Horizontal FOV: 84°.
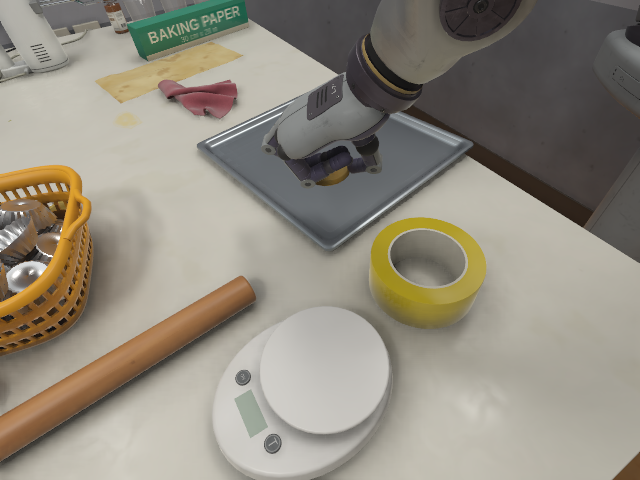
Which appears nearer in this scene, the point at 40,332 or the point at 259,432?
the point at 259,432

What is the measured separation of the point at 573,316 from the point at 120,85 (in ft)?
3.102

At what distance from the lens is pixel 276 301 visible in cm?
40.2

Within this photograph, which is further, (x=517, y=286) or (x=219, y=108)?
(x=219, y=108)

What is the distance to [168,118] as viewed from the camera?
70.2 cm

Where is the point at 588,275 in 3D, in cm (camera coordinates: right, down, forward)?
(30.2, 4.0, 40.0)

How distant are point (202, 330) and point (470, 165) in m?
0.445

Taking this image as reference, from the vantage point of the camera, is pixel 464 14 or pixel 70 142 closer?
pixel 464 14

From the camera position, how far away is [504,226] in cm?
45.7

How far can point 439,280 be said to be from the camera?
1.338 ft

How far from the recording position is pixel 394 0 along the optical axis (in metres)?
0.229

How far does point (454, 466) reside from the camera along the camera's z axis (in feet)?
0.942

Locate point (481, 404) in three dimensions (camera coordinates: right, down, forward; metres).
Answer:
(0.144, 0.146, 0.317)

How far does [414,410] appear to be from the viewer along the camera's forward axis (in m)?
0.317

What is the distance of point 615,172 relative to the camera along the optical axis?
1.249 metres

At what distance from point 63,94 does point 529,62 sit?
1513mm

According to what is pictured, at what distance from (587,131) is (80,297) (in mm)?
1569

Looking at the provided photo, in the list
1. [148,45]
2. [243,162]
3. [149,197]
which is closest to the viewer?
[149,197]

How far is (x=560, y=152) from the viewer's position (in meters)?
1.387

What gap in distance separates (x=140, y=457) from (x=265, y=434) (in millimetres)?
114

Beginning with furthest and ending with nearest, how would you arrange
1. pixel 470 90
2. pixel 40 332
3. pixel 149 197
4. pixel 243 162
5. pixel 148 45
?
pixel 470 90 → pixel 148 45 → pixel 243 162 → pixel 149 197 → pixel 40 332

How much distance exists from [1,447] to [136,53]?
0.966 meters

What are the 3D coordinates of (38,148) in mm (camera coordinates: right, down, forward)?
(-518, -168, 655)
